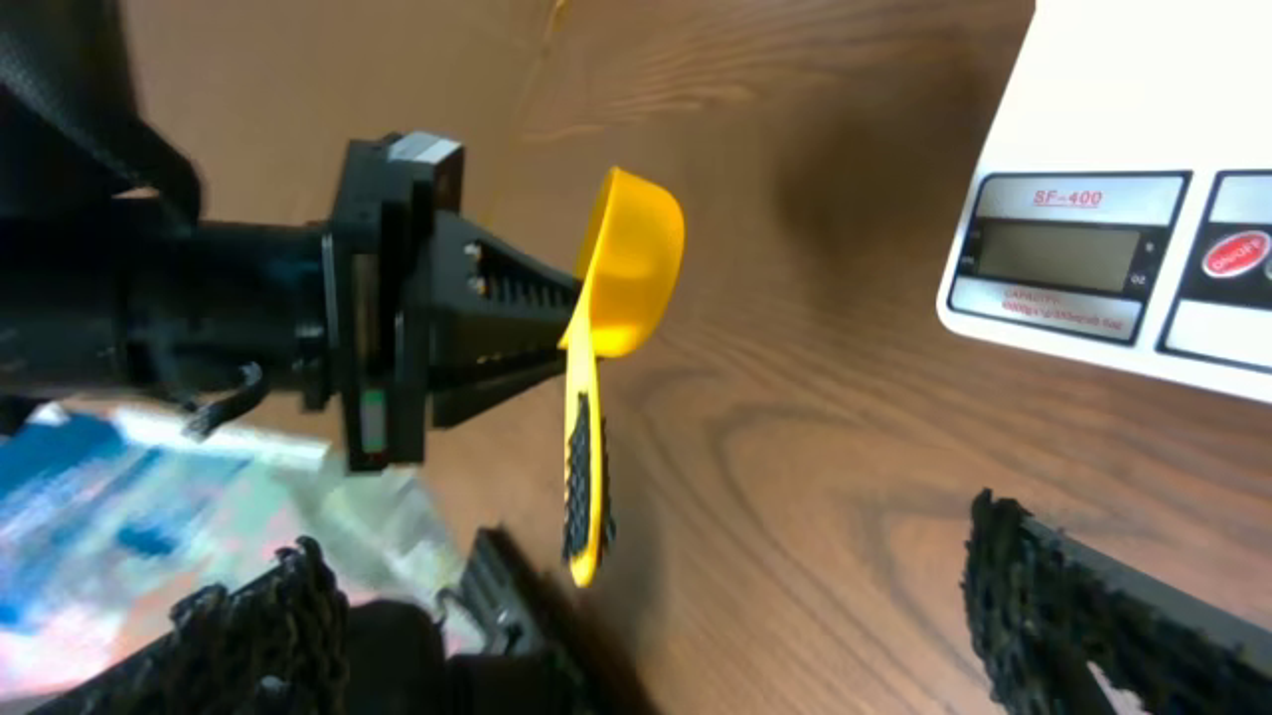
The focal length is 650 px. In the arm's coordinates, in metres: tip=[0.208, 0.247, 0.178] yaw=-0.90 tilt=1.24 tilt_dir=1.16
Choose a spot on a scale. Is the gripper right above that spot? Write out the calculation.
Scale: pixel (1110, 265)
Where the gripper would land: (1147, 675)
Gap right in the image: about 0.040 m, after correcting for the viewing angle (in raw pixels, the point is left of the landing spot)
Gap up in the image: about 0.115 m
Image right, in the arm's axes = (cos(yaw), sin(yaw)) = (cos(-0.90), sin(-0.90)) = (0.622, -0.783)
Image up, in the arm's axes = (-sin(yaw), cos(yaw)) = (0.783, 0.622)
Move = gap right * image right + gap up * image up = 0.040 * (0.622, -0.783) + 0.115 * (0.783, 0.622) = (0.115, 0.040) m
Target = tip + move = (0.208, 0.247) + (0.115, 0.040) = (0.323, 0.287) m
Distance to move = sqrt(0.115^2 + 0.040^2) = 0.122 m
Lined up (within 0.02 m)? 0.122 >= 0.02, so no
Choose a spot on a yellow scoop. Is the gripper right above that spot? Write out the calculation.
Yellow scoop: pixel (633, 249)
Where the gripper would land: (1147, 675)
Gap right in the image: about -0.044 m
Gap up in the image: about 0.112 m
Image right, in the arm's axes = (cos(yaw), sin(yaw)) = (cos(-0.90), sin(-0.90)) = (0.622, -0.783)
Image up, in the arm's axes = (-sin(yaw), cos(yaw)) = (0.783, 0.622)
Move = gap right * image right + gap up * image up = -0.044 * (0.622, -0.783) + 0.112 * (0.783, 0.622) = (0.060, 0.104) m
Target = tip + move = (0.208, 0.247) + (0.060, 0.104) = (0.268, 0.351) m
Distance to move = sqrt(0.060^2 + 0.104^2) = 0.120 m
Lined up (within 0.02 m)? 0.120 >= 0.02, so no
